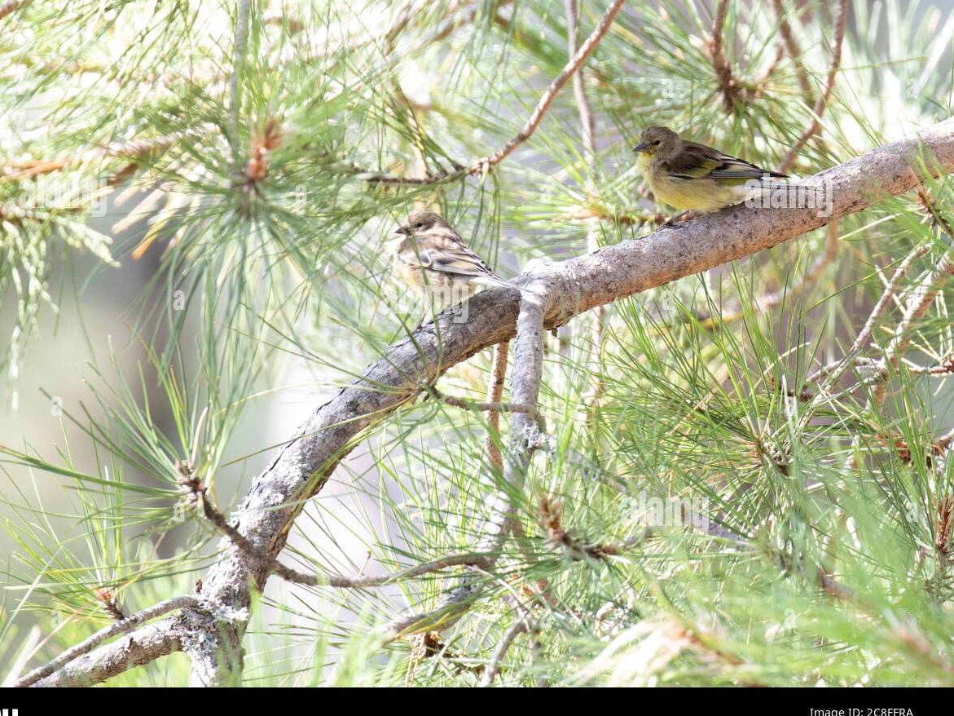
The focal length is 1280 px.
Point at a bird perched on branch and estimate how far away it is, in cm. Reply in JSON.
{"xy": [693, 173], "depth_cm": 102.8}
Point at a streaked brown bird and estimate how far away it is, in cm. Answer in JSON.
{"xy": [439, 258], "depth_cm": 103.9}
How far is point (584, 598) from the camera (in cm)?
66.9
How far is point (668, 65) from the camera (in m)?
1.120
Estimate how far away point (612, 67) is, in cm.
116.6
